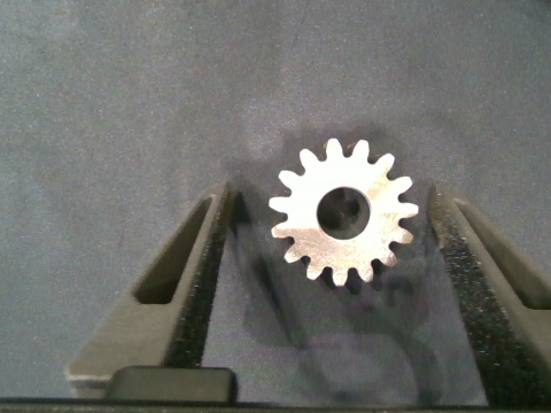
[request] Please estimate how far pixel (487, 360) lies from pixel (362, 54).
Options: 26.7 centimeters | 5.8 centimeters | 16.0 centimeters | 9.6 centimeters
[reply] 9.6 centimeters
[request] Can you measure pixel (474, 248) to pixel (46, 345)?
Options: 4.8 centimeters | 14.3 centimeters | 8.3 centimeters
[reply] 14.3 centimeters
[request] What distance is pixel (46, 345) from the camera at?
Options: 7.7 centimeters | 13.6 centimeters
[reply] 13.6 centimeters
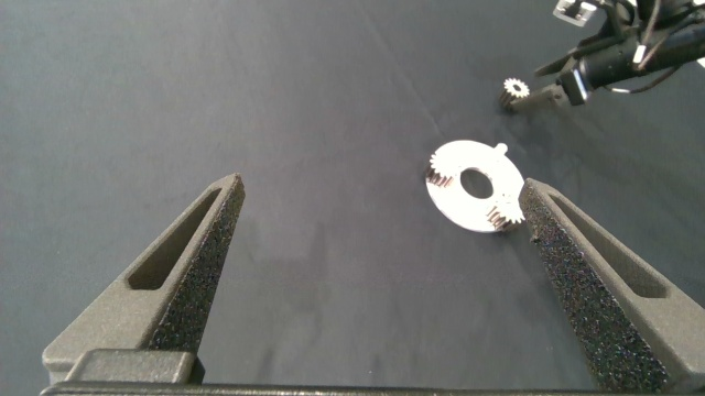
[request] Please estimate how far pixel (41, 177) lies from pixel (63, 65).
Options: 7.8 centimeters | 18.1 centimeters | 11.9 centimeters | 27.7 centimeters
[reply] 18.1 centimeters
[request] Can you measure pixel (638, 185) to pixel (638, 143)?
Options: 12.9 centimeters | 9.2 centimeters
[reply] 9.2 centimeters
[request] What distance is pixel (469, 86) from the camera at?
Options: 58.2 centimeters | 41.4 centimeters
[reply] 58.2 centimeters
